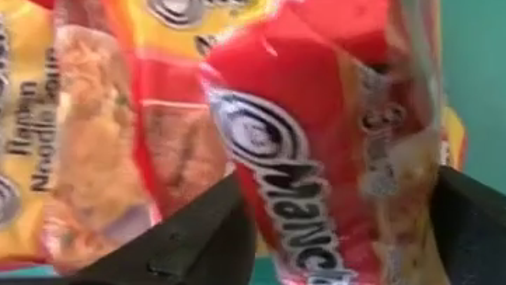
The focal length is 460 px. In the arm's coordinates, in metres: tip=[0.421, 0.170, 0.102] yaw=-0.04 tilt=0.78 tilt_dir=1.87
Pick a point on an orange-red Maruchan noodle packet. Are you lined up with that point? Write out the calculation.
Orange-red Maruchan noodle packet: at (323, 89)
Going straight down, the gripper lands at: (345, 184)
Error right in the image ≈ 0.008 m, after correcting for the viewing angle (in raw pixels, the point is left of the landing spot)
Error up in the image ≈ 0.004 m
Image right, in the arm's axes = (cos(yaw), sin(yaw)) = (cos(-0.04), sin(-0.04)) = (0.999, -0.040)
Image up, in the arm's axes = (-sin(yaw), cos(yaw)) = (0.040, 0.999)
Move = error right × image right + error up × image up = 0.008 × (0.999, -0.040) + 0.004 × (0.040, 0.999) = (0.008, 0.004) m
Goal = tip + move = (0.421, 0.170) + (0.008, 0.004) = (0.429, 0.174) m
Length of the move = √(0.008² + 0.004²) = 0.009 m
Lined up (within 0.02 m)? 0.009 < 0.02, so yes
